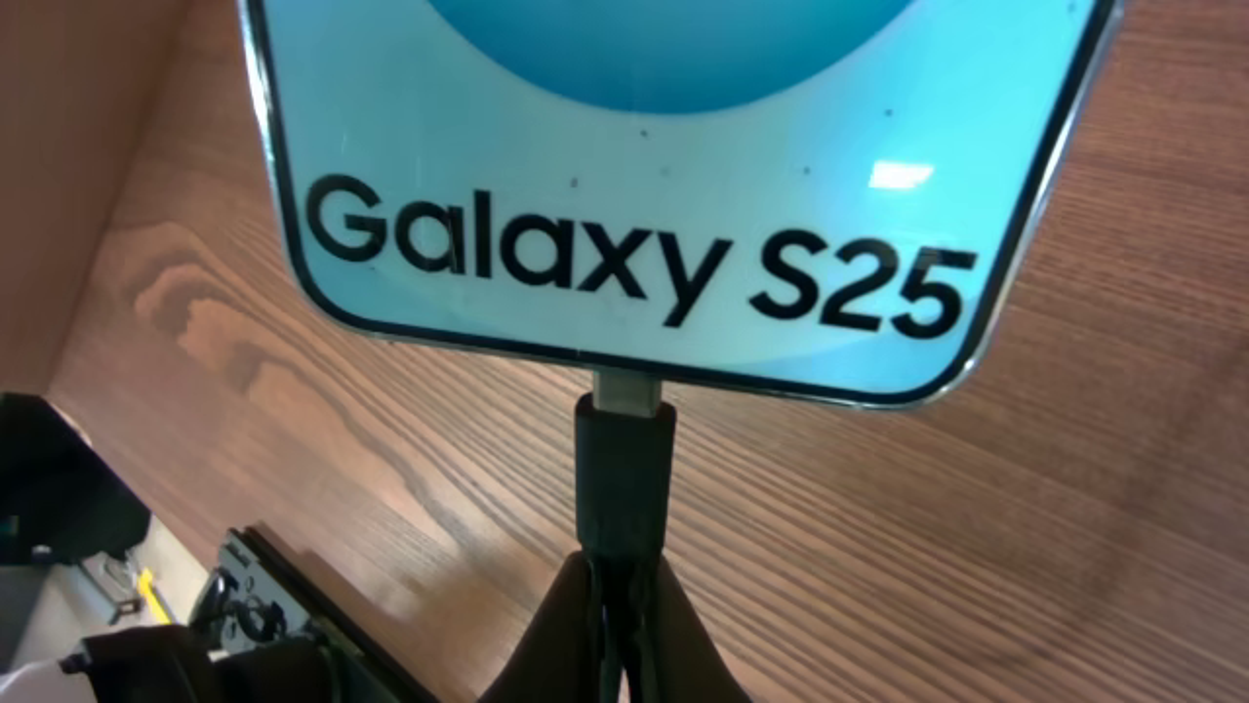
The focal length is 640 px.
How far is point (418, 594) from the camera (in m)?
0.408
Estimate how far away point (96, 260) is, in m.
0.665
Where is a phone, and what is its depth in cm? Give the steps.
Location: (695, 192)
Opposite edges: (276, 204), (1043, 204)
Size in pixels = 1043 - 276 = 767 px
True size ~ 7.3 cm
Distance from the camera = focal length * true size / size in pixels = 640 * 7.3 / 767 = 6.1 cm
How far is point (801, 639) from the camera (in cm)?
30.0
